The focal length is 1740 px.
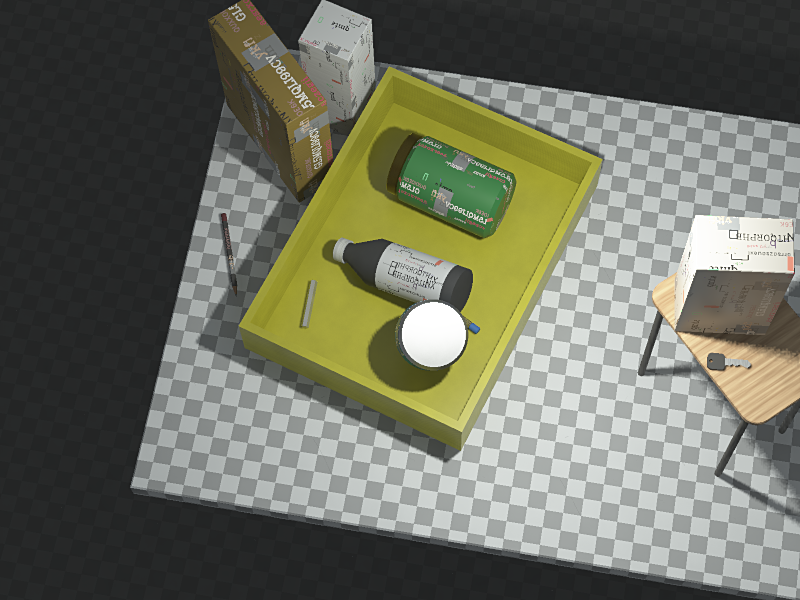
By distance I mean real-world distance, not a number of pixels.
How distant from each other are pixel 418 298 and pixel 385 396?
0.453 feet

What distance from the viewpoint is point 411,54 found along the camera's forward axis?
3108mm

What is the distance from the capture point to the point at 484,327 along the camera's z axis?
217.3cm

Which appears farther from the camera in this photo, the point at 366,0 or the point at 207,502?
the point at 366,0

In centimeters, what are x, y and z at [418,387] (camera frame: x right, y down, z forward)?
(2.3, 10.8, 214.5)

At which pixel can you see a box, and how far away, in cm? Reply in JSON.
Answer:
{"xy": [733, 274], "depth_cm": 176.1}

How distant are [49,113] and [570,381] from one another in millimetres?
1316

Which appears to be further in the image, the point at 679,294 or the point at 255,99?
the point at 255,99

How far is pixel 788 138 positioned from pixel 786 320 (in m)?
0.43

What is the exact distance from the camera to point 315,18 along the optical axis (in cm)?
211.4

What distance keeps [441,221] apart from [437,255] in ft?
0.16

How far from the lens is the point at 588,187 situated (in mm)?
2168

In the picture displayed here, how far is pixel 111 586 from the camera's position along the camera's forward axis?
9.026 ft

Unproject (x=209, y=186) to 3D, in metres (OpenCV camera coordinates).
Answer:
(-0.247, -0.147, 2.257)

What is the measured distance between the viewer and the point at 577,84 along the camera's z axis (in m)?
3.08

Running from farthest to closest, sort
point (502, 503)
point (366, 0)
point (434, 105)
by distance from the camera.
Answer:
point (366, 0)
point (434, 105)
point (502, 503)

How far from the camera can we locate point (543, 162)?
2241 millimetres

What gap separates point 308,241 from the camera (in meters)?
2.20
